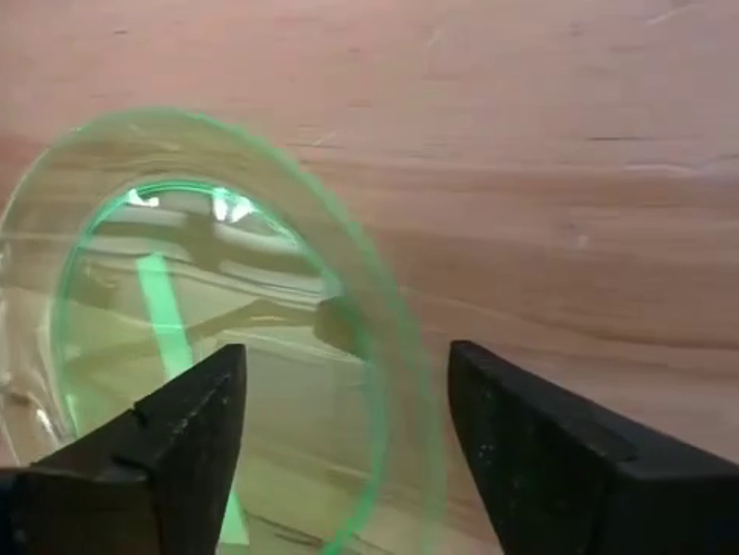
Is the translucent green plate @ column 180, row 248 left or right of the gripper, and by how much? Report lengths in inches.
Left 1.8 in

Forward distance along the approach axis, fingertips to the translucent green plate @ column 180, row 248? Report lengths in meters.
0.039 m

